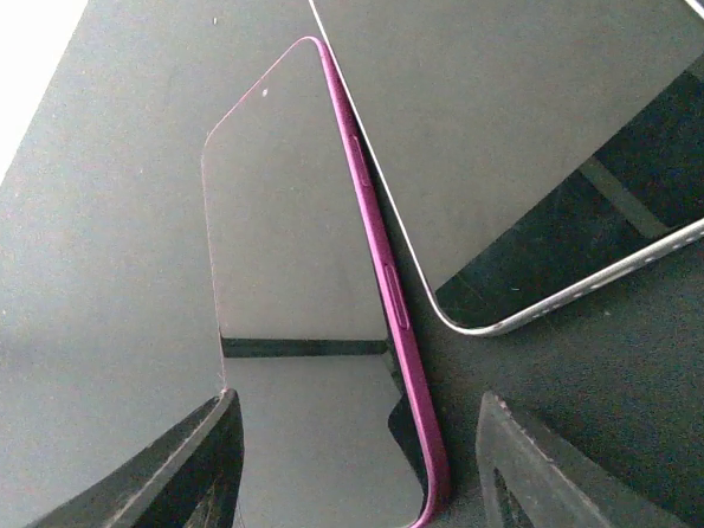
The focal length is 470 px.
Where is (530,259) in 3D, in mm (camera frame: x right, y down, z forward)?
(37, -1, 95)

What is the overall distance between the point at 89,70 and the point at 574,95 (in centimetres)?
37.4

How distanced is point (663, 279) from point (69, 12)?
502 millimetres

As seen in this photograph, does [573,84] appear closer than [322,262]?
Yes

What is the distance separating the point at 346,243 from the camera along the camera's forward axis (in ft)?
0.430

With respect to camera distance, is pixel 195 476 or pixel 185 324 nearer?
pixel 195 476

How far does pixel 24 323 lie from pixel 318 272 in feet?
1.014

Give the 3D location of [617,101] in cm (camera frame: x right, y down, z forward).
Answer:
(5.2, -3.2, 9.0)

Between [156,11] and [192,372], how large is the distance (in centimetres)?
22.7

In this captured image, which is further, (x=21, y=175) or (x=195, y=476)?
(x=21, y=175)

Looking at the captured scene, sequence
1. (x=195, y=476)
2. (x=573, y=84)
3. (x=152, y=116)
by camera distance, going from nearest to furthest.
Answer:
(x=195, y=476)
(x=573, y=84)
(x=152, y=116)

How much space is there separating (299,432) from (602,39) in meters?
0.122

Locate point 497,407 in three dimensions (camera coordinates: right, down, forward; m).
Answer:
(0.027, 0.026, 0.085)

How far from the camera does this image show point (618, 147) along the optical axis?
3.44 inches

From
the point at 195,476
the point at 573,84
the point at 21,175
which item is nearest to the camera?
the point at 195,476

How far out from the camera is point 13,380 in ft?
1.083

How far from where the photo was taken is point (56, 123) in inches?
15.25

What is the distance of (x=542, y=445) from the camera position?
6.9 centimetres

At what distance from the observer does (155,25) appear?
276 millimetres

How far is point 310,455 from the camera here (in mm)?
130

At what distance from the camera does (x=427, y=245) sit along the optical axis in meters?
0.112

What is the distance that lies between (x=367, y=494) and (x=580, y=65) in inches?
4.32

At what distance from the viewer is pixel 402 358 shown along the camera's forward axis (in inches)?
4.35
